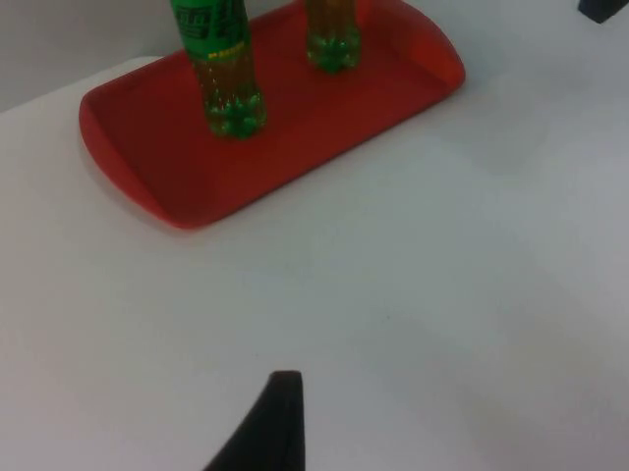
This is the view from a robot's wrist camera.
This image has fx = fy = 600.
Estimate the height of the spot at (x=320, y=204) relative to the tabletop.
0.0 inches
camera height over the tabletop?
15.5 inches
